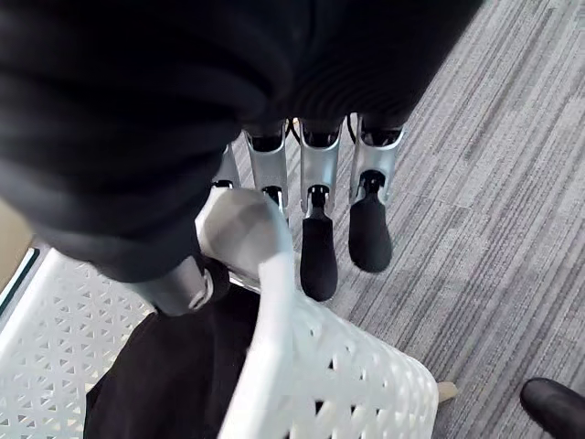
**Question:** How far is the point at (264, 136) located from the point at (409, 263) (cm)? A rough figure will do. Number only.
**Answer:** 41

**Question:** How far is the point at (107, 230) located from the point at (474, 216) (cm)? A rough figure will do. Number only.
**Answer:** 51

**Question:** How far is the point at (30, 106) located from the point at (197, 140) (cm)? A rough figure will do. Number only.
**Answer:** 3

